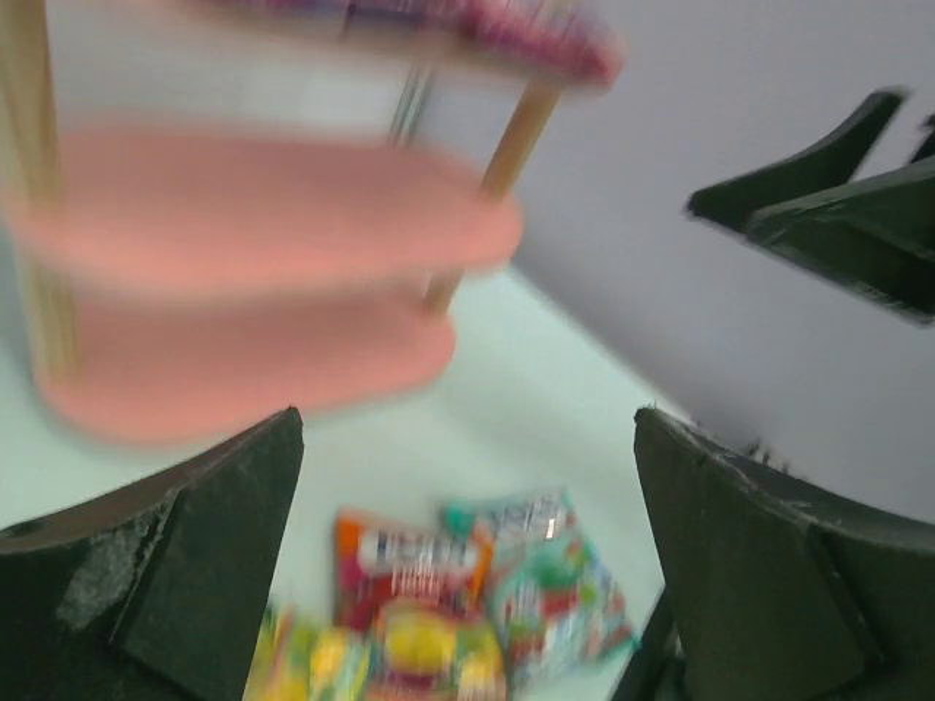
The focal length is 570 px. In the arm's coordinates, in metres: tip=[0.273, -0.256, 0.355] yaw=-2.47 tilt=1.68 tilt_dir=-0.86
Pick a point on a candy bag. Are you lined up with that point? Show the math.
Candy bag: at (557, 605)
Spot straight below the gripper: below the picture
Error right in the picture ≈ 0.208 m
Error up in the picture ≈ 0.102 m
Picture right, in the arm's axes = (cos(yaw), sin(yaw)) = (cos(-2.47), sin(-2.47)) = (-0.783, -0.622)
Picture up, in the arm's axes = (-sin(yaw), cos(yaw)) = (0.622, -0.783)
Move = error right × picture right + error up × picture up = 0.208 × (-0.783, -0.622) + 0.102 × (0.622, -0.783) = (-0.099, -0.209) m
New position = tip + move = (0.273, -0.256) + (-0.099, -0.209) = (0.174, -0.465) m
Length of the move = √((-0.099)² + (-0.209)²) = 0.231 m
Lined up (within 0.02 m)? 0.231 ≥ 0.02, so no
